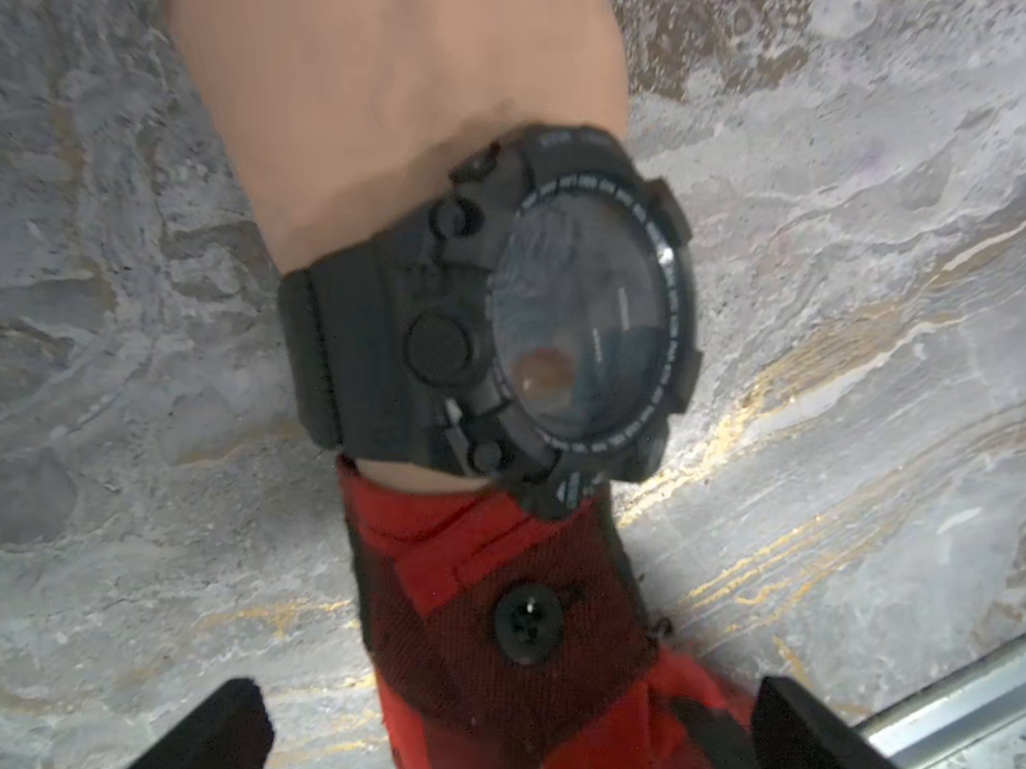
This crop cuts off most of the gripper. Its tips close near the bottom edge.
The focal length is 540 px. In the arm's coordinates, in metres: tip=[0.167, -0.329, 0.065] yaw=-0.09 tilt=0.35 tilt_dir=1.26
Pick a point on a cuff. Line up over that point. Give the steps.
Cuff: pixel (502, 584)
Going straight down, the gripper lands at: (511, 712)
Error right in the image ≈ -0.001 m
Error up in the image ≈ 0.023 m
Image right, in the arm's axes = (cos(yaw), sin(yaw)) = (cos(-0.09), sin(-0.09)) = (0.996, -0.090)
Image up, in the arm's axes = (-sin(yaw), cos(yaw)) = (0.090, 0.996)
Move = error right * image right + error up * image up = -0.001 * (0.996, -0.090) + 0.023 * (0.090, 0.996) = (0.001, 0.023) m
Target = tip + move = (0.167, -0.329) + (0.001, 0.023) = (0.168, -0.306) m
Length of the move = sqrt(0.001^2 + 0.023^2) = 0.023 m
Lined up already (within 0.02 m)? 0.023 >= 0.02, so no
